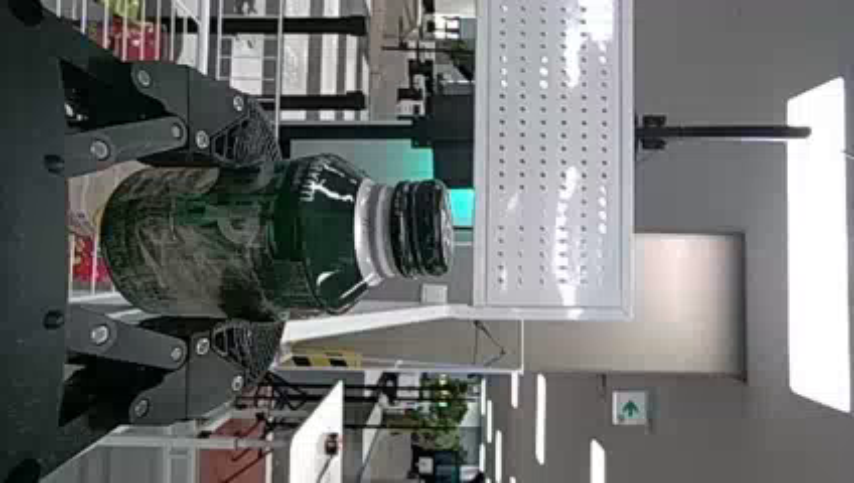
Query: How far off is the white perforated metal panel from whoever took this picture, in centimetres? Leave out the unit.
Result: 52.8
